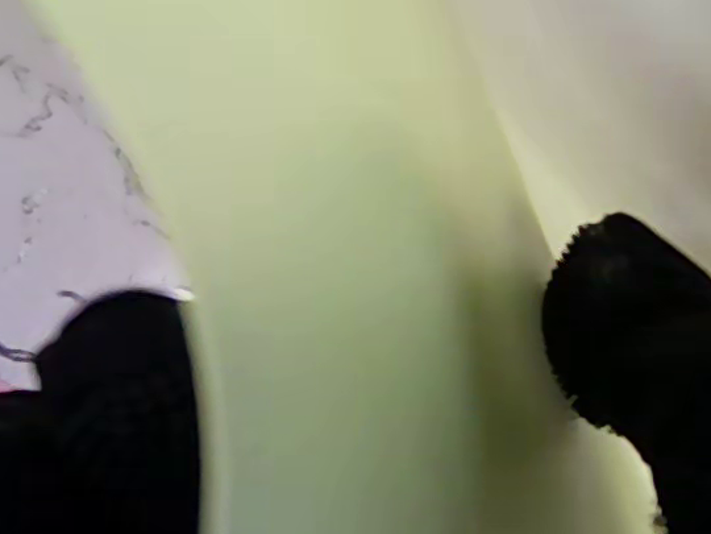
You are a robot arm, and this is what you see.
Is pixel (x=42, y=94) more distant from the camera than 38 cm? No.
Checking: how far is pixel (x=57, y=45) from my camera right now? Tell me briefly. Roughly 16.2 cm.
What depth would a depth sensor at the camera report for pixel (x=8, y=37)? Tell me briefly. 15.4 cm.
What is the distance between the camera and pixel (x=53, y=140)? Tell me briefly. Roughly 16.3 cm.
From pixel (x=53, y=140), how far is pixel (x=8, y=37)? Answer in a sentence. It's about 2.1 cm.
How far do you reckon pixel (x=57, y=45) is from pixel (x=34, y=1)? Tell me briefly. approx 0.9 cm
